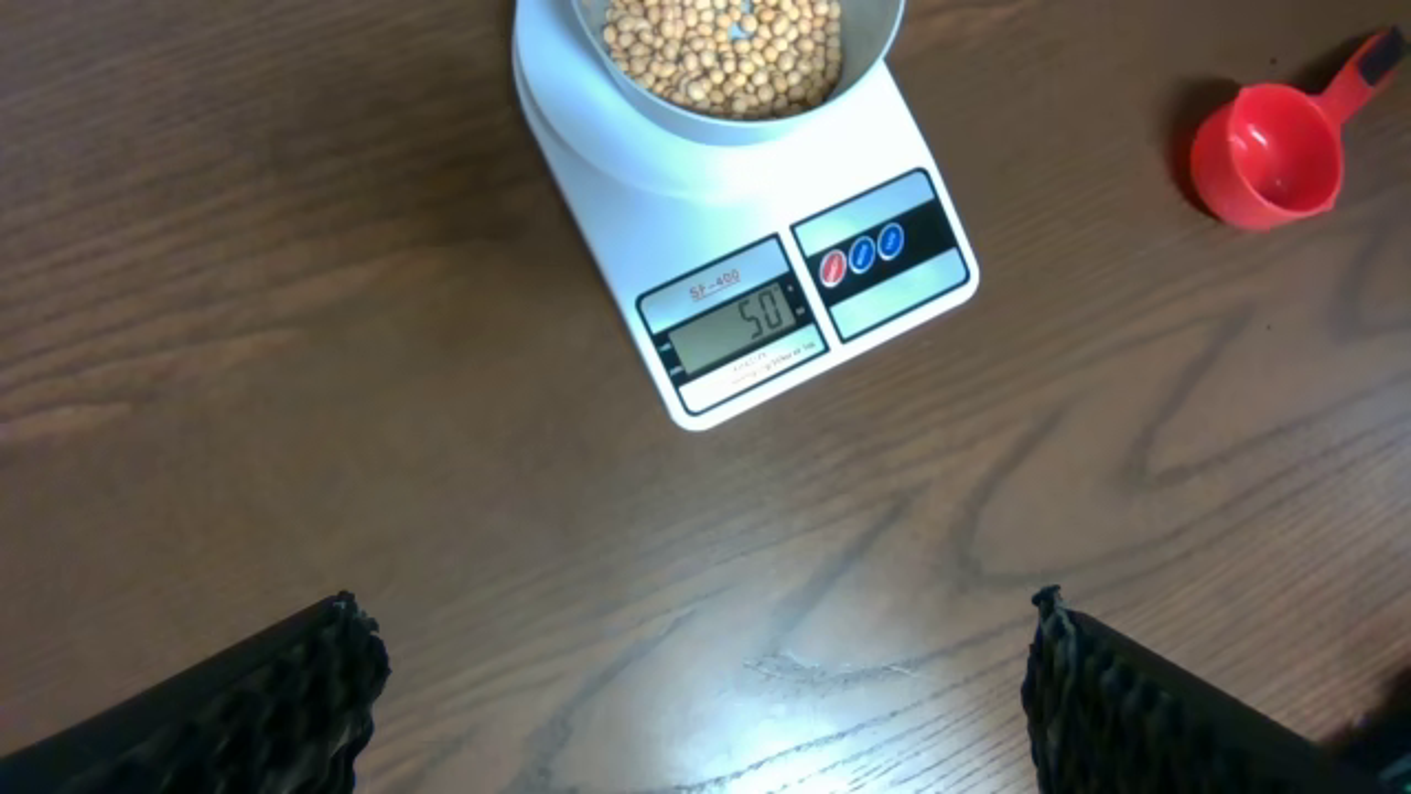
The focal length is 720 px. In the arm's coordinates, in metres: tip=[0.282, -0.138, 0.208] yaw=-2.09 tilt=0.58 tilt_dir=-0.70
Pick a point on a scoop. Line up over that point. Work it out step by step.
Scoop: pixel (1266, 153)
Going straight down, the gripper lands at: (652, 530)
Gap right in the image ≈ 0.290 m
Gap up in the image ≈ 0.178 m
Image right, in the arm's axes = (cos(yaw), sin(yaw)) = (cos(-2.09), sin(-2.09)) = (-0.496, -0.868)
Image up, in the arm's axes = (-sin(yaw), cos(yaw)) = (0.868, -0.496)
Move = gap right × image right + gap up × image up = 0.290 × (-0.496, -0.868) + 0.178 × (0.868, -0.496) = (0.011, -0.340) m
New position = tip + move = (0.282, -0.138) + (0.011, -0.340) = (0.293, -0.478) m
Distance to move = √(0.011² + (-0.340)²) = 0.340 m
Already lined up (within 0.02 m)? 0.340 ≥ 0.02, so no
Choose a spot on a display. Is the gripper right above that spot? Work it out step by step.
Display: pixel (752, 318)
Going straight down, the gripper lands at: (652, 530)
Gap right in the image ≈ 0.040 m
Gap up in the image ≈ 0.089 m
Image right, in the arm's axes = (cos(yaw), sin(yaw)) = (cos(-2.09), sin(-2.09)) = (-0.496, -0.868)
Image up, in the arm's axes = (-sin(yaw), cos(yaw)) = (0.868, -0.496)
Move = gap right × image right + gap up × image up = 0.040 × (-0.496, -0.868) + 0.089 × (0.868, -0.496) = (0.057, -0.079) m
New position = tip + move = (0.282, -0.138) + (0.057, -0.079) = (0.339, -0.217) m
Distance to move = √(0.057² + (-0.079)²) = 0.097 m
Lined up (within 0.02 m)? 0.097 ≥ 0.02, so no
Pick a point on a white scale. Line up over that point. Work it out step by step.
White scale: pixel (781, 245)
Going straight down, the gripper lands at: (652, 530)
Gap right in the image ≈ 0.052 m
Gap up in the image ≈ 0.121 m
Image right, in the arm's axes = (cos(yaw), sin(yaw)) = (cos(-2.09), sin(-2.09)) = (-0.496, -0.868)
Image up, in the arm's axes = (-sin(yaw), cos(yaw)) = (0.868, -0.496)
Move = gap right × image right + gap up × image up = 0.052 × (-0.496, -0.868) + 0.121 × (0.868, -0.496) = (0.079, -0.105) m
New position = tip + move = (0.282, -0.138) + (0.079, -0.105) = (0.361, -0.243) m
Distance to move = √(0.079² + (-0.105)²) = 0.131 m
Already lined up (within 0.02 m)? 0.131 ≥ 0.02, so no
